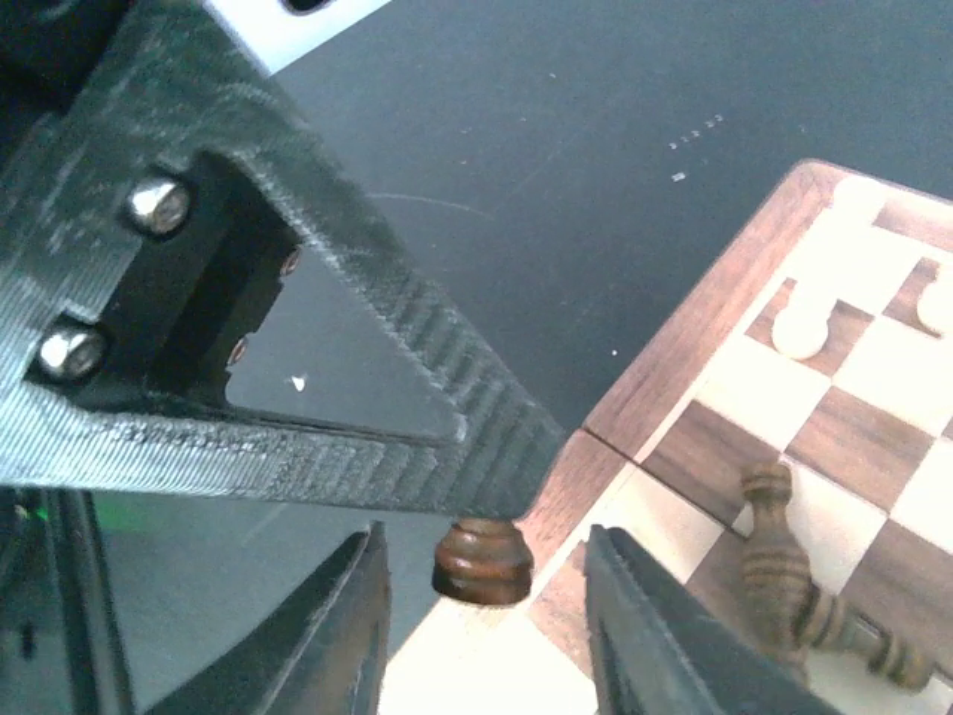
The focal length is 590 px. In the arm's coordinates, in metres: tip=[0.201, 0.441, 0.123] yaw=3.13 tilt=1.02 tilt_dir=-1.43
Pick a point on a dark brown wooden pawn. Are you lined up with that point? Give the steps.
Dark brown wooden pawn: at (484, 557)
Where the gripper would land if lowered straight down: (487, 562)
Gap right in the picture: about 0.002 m
Gap up in the picture: about -0.002 m
Picture right, in the arm's axes = (cos(yaw), sin(yaw)) = (cos(3.13), sin(3.13)) = (-1.000, 0.012)
Picture up, in the arm's axes = (-sin(yaw), cos(yaw)) = (-0.012, -1.000)
Move = gap right * picture right + gap up * picture up = 0.002 * (-1.000, 0.012) + (-0.002) * (-0.012, -1.000) = (-0.002, 0.002) m
New position = tip + move = (0.201, 0.441) + (-0.002, 0.002) = (0.199, 0.443) m
Distance to move = sqrt((-0.002)^2 + 0.002^2) = 0.003 m
Lined up (within 0.02 m)? 0.003 < 0.02, so yes
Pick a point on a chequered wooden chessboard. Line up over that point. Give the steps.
Chequered wooden chessboard: at (709, 402)
Where the gripper would land if lowered straight down: (487, 562)
Gap right in the picture: about 0.054 m
Gap up in the picture: about 0.065 m
Picture right, in the arm's axes = (cos(yaw), sin(yaw)) = (cos(3.13), sin(3.13)) = (-1.000, 0.012)
Picture up, in the arm's axes = (-sin(yaw), cos(yaw)) = (-0.012, -1.000)
Move = gap right * picture right + gap up * picture up = 0.054 * (-1.000, 0.012) + 0.065 * (-0.012, -1.000) = (-0.055, -0.064) m
New position = tip + move = (0.201, 0.441) + (-0.055, -0.064) = (0.146, 0.377) m
Distance to move = sqrt((-0.055)^2 + (-0.064)^2) = 0.084 m
Already lined up (within 0.02 m)? 0.084 >= 0.02, so no
